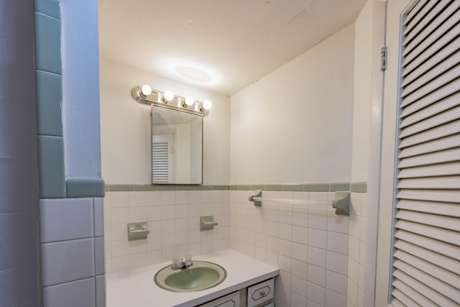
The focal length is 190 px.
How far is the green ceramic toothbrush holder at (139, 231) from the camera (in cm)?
134.3
